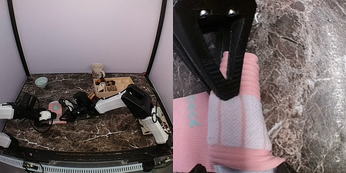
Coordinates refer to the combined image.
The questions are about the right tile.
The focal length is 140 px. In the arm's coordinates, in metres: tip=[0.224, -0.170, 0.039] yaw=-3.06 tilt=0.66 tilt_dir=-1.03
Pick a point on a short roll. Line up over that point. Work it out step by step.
Short roll: at (234, 120)
Where the gripper would land: (242, 170)
Offset right in the image ≈ -0.002 m
Offset up in the image ≈ 0.037 m
Image right, in the arm's axes = (cos(yaw), sin(yaw)) = (cos(-3.06), sin(-3.06)) = (-0.997, -0.082)
Image up, in the arm's axes = (-sin(yaw), cos(yaw)) = (0.082, -0.997)
Move = offset right × image right + offset up × image up = -0.002 × (-0.997, -0.082) + 0.037 × (0.082, -0.997) = (0.005, -0.037) m
Goal = tip + move = (0.224, -0.170) + (0.005, -0.037) = (0.229, -0.207) m
Distance to move = √(0.005² + (-0.037)²) = 0.037 m
Lined up before the move (within 0.02 m)? 0.037 ≥ 0.02, so no
